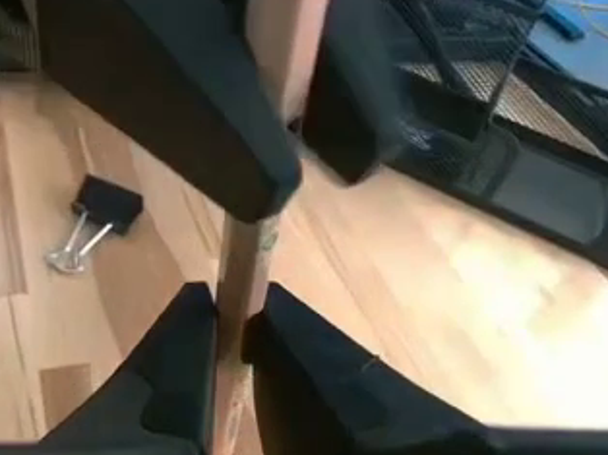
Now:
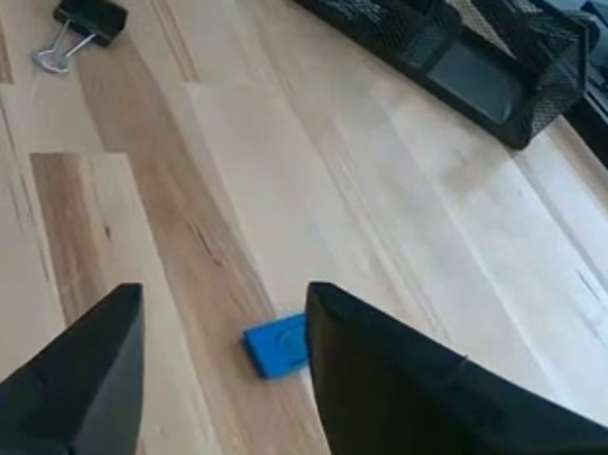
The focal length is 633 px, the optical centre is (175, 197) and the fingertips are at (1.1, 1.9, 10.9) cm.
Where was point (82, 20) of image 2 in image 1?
[98, 211]
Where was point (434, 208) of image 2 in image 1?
[514, 365]
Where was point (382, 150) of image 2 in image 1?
[445, 302]
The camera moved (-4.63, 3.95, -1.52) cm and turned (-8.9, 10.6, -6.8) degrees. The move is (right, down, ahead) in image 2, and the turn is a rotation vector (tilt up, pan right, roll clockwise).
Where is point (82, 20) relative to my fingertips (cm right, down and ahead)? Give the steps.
Match in image 1: (98, 211)
Lens distortion: small
Without the rotation = (98, 211) rotated by (8.9, -10.6, 6.8) degrees = (-22, 94)
Parallax in x = -22 − 82 = -104 px
Pixels from centre = -22 − 175 = -197 px
Depth = (focal length × move right − pixels from centre × move ahead) ÷ parallax = (633 × (-4.63) − (-197) × (-1.52)) ÷ (-104) = (-2930.79 − 299.44) ÷ (-104) = -3230.23 ÷ (-104) = 31.1 cm
Right of the camera = (x − centre x) × depth ÷ focal length = (82 − 175) × 31.1 ÷ 633 = -4.6 cm
Down from the camera = (y − centre y) × depth ÷ focal length = (20 − 197) × 31.1 ÷ 633 = -8.7 cm
From the fingertips = (right, down, depth) − fingertips = (-4.6, -8.7, 31.1) − (1.1, 1.9, 10.9) = (-5.7, -10.6, 20.2) cm
If I closed now, would that point be between the fingertips? no
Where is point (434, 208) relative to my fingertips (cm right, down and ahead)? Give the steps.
Match in image 1: (514, 365)
Lens distortion: small
Without the rotation = (514, 365) rotated by (8.9, -10.6, 6.8) degrees = (354, 283)
Parallax in x = 354 − 434 = -80 px
Pixels from centre = 354 − 175 = 179 px
Depth = (focal length × move right − pixels from centre × move ahead) ÷ parallax = (633 × (-4.63) − 179 × (-1.52)) ÷ (-80) = (-2930.79 − (-272.08)) ÷ (-80) = -2658.71 ÷ (-80) = 33.2 cm
Right of the camera = (x − centre x) × depth ÷ focal length = (434 − 175) × 33.2 ÷ 633 = 13.6 cm
Down from the camera = (y − centre y) × depth ÷ focal length = (208 − 197) × 33.2 ÷ 633 = 0.6 cm
From the fingertips = (right, down, depth) − fingertips = (13.6, 0.6, 33.2) − (1.1, 1.9, 10.9) = (12.5, -1.3, 22.3) cm
If I closed now, would that point be between the fingertips? no
